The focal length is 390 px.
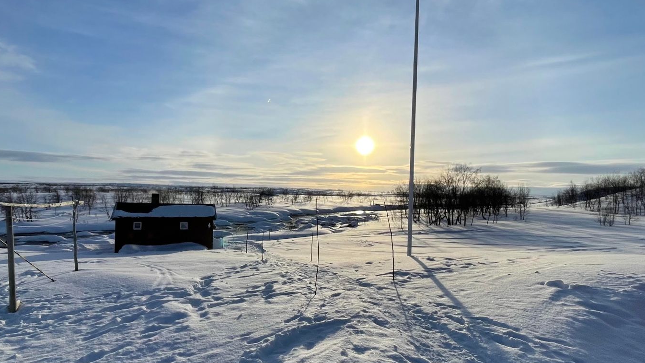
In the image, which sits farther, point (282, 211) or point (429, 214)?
point (282, 211)

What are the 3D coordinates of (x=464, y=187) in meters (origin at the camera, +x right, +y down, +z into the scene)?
(12.54, 0.70, 35.96)

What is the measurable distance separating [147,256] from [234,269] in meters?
6.98

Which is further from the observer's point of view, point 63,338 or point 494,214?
point 494,214

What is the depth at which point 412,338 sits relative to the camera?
19.5ft

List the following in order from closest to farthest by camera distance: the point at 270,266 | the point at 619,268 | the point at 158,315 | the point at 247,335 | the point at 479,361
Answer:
1. the point at 479,361
2. the point at 247,335
3. the point at 158,315
4. the point at 619,268
5. the point at 270,266

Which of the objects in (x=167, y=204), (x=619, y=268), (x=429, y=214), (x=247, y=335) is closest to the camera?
(x=247, y=335)

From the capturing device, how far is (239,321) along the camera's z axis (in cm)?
695

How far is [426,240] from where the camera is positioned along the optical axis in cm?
2103

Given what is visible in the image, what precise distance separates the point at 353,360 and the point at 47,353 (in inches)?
184

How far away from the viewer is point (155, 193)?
23675 mm

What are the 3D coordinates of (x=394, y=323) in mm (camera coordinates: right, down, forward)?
(1183, 2414, 6598)

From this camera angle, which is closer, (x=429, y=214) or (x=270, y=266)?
(x=270, y=266)

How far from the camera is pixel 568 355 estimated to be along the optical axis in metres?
5.35

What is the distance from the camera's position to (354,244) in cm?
2136

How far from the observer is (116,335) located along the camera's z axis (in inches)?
251

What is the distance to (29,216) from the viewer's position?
4410cm

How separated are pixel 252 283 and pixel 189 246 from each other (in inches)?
524

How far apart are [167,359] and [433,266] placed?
8351mm

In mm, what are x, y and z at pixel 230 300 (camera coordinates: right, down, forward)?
(-2041, 2656, 8447)

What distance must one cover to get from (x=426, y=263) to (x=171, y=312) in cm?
785

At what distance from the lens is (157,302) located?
8303mm

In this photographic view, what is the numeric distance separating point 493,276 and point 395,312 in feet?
11.9
